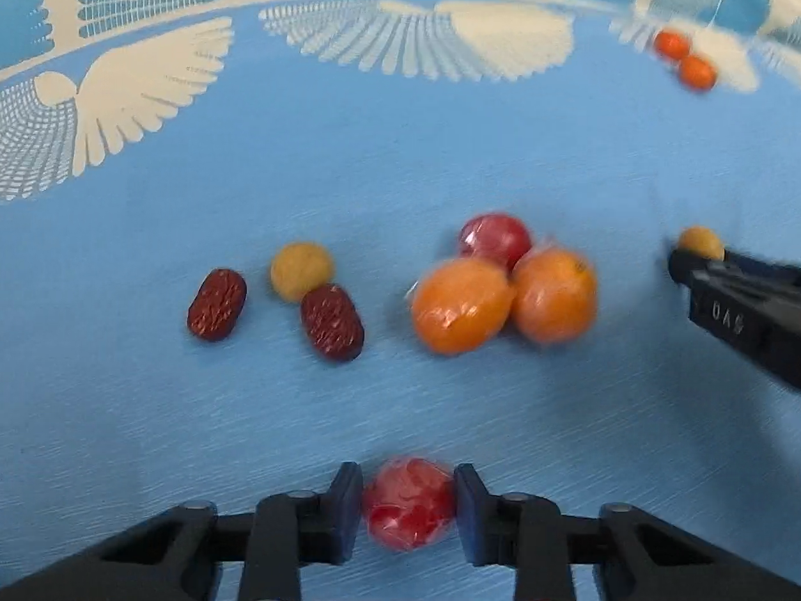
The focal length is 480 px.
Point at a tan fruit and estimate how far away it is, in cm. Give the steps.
Pixel: (302, 271)
Edge pixels: (272, 286), (327, 251)
Apparent span = sqrt((327 - 272)^2 + (286 - 251)^2) = 65 px
Real span ≈ 2.7 cm
Depth = focal length * real span / apparent span = 480 * 2.7 / 65 = 19.9 cm
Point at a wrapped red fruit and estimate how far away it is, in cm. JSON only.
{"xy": [409, 502], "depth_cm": 13.4}
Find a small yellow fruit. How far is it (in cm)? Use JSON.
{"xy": [702, 242], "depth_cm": 21.1}
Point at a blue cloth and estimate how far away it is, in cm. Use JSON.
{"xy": [104, 418], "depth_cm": 16.8}
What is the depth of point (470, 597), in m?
0.150
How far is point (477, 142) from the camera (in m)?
0.253
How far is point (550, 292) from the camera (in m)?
0.176
